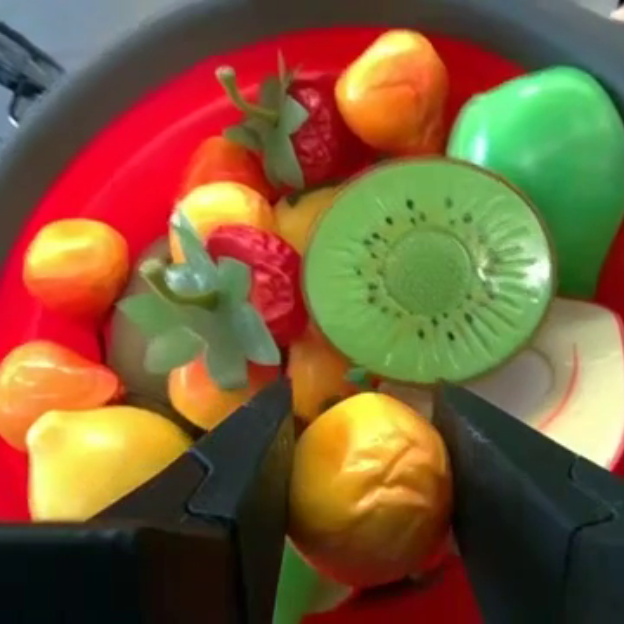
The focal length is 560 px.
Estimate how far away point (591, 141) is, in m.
0.118
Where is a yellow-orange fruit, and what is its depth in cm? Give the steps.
Pixel: (370, 486)
Opposite edges: (367, 587), (375, 393)
Size in the image = sqrt((375 - 367)^2 + (587 - 393)^2) = 194 px
Real size ≈ 3.1 cm
Distance from the camera = focal length * real size / size in the image = 560 * 3.1 / 194 = 8.9 cm
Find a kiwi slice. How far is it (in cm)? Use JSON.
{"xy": [432, 262], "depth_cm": 11.4}
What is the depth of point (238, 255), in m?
0.123
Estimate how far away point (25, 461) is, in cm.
15.6
